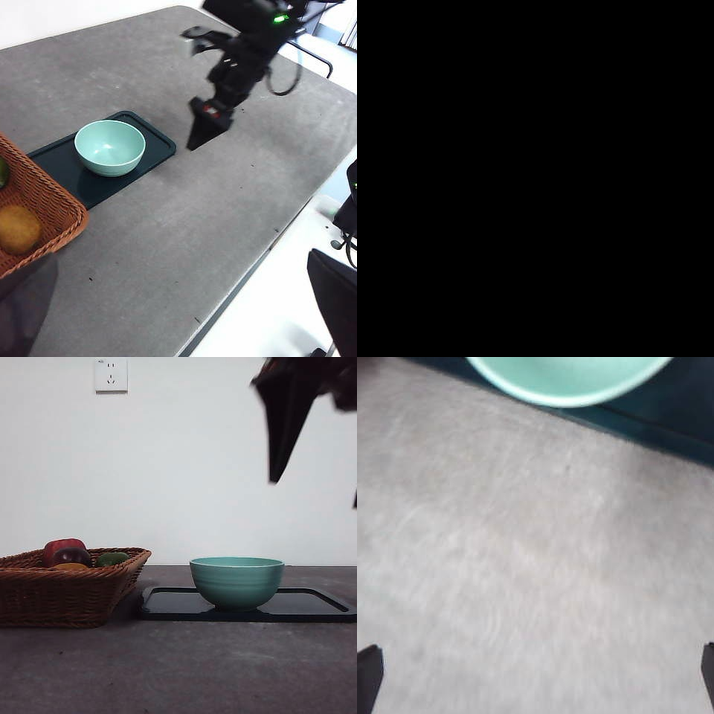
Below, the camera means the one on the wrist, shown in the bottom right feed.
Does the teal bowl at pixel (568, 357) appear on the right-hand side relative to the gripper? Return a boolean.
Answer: True
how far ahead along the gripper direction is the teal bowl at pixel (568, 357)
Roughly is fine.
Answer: That'd be 16 centimetres.
